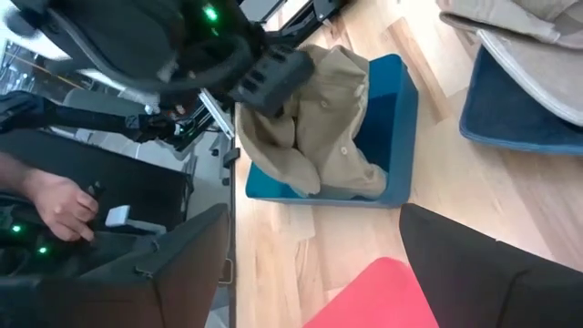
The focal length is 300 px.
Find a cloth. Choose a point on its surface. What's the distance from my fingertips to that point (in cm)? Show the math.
Where the fingertips would meet: pixel (317, 216), depth ≈ 10.9 cm
Cloth: pixel (298, 145), depth ≈ 34.8 cm
Ahead = object depth − fingertip depth = 34.8 − 10.9 = 23.9 cm
Right of the fingertips ≈ 0.0 cm
Down from the fingertips ≈ -4.3 cm
Distance = √(ahead² + right² + down²) = √(23.9² + 0.0² + (-4.3)²) = 24.3 cm
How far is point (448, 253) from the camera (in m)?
0.08
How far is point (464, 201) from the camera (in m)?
0.31
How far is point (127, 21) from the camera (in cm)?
14.3
